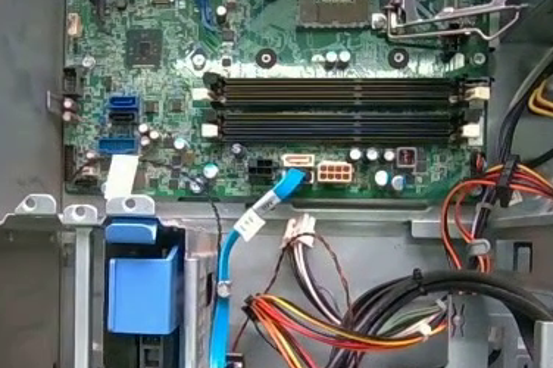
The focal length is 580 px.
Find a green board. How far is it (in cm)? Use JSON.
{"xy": [150, 50], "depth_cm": 34.5}
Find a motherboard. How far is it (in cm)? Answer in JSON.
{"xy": [255, 33], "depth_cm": 34.0}
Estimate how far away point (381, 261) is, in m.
0.346
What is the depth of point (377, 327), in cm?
29.9
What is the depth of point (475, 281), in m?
0.274
